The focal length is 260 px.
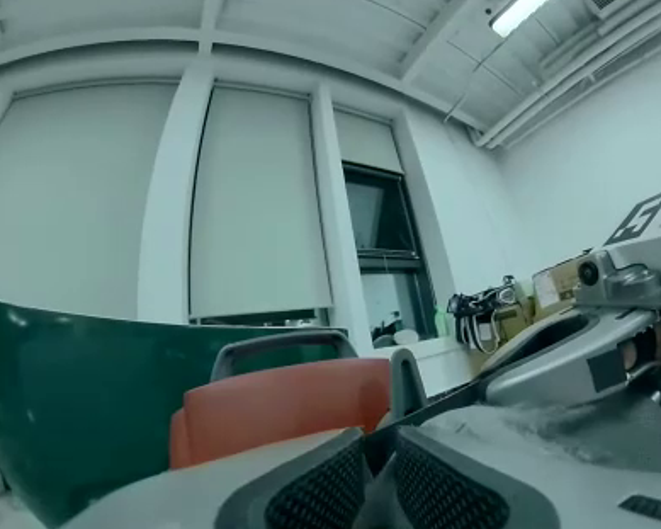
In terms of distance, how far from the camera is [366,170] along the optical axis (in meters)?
2.12

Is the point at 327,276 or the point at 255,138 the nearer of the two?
the point at 327,276

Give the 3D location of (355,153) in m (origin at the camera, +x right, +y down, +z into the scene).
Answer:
(0.189, -0.920, 2.093)

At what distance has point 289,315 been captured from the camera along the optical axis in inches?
55.95

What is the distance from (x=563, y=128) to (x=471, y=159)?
1.08 m

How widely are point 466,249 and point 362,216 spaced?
862 mm

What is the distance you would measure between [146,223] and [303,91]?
168.0 cm

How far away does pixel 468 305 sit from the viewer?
1383 millimetres

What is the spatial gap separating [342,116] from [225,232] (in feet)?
5.02

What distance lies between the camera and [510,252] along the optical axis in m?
2.12

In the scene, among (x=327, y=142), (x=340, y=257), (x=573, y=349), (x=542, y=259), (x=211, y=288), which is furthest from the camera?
(x=542, y=259)

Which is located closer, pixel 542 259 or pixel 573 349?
pixel 573 349

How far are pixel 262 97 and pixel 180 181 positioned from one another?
1137 mm

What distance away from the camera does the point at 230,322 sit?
4.226 feet

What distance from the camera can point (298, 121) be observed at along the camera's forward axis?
1983mm

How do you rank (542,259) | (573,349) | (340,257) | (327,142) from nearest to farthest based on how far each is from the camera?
1. (573,349)
2. (340,257)
3. (327,142)
4. (542,259)

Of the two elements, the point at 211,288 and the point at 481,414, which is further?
the point at 211,288

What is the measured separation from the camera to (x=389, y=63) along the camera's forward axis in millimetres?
2067

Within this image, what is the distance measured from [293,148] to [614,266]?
1.99 m

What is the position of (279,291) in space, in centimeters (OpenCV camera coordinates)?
(-28.2, 14.6, 142.8)

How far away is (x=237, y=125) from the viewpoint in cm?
176.4

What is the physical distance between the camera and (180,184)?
1.28 metres

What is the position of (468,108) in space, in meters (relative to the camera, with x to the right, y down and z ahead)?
(1.436, -1.803, 2.440)
